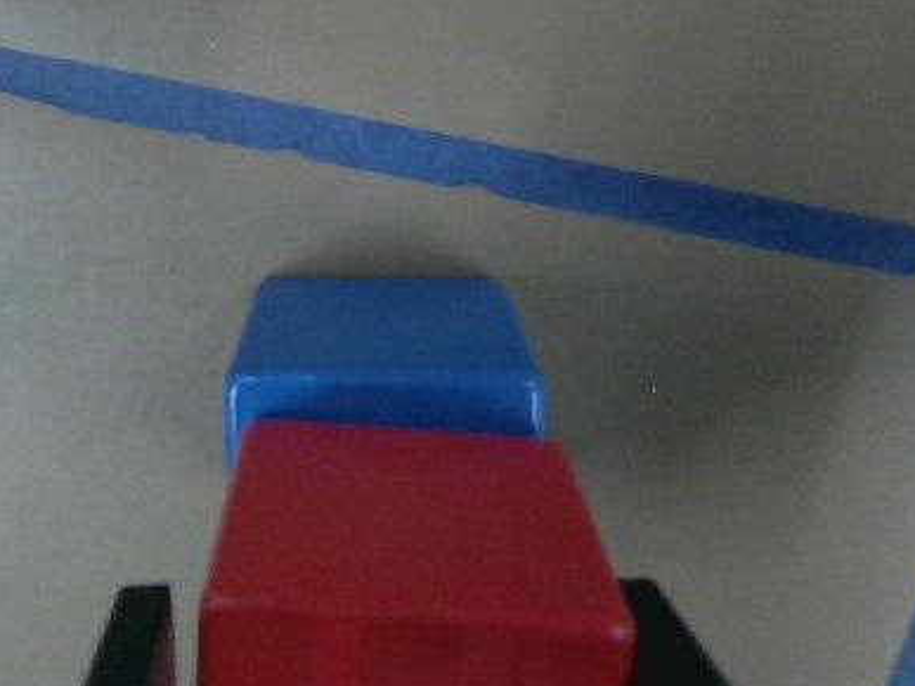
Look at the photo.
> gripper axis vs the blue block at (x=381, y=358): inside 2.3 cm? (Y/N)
N.
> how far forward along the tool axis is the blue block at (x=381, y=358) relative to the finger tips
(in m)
Roughly 0.020 m.
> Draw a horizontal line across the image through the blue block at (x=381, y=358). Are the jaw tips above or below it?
In the image, the jaw tips are below the blue block at (x=381, y=358).
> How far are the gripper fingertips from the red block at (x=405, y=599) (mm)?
It's 32 mm.
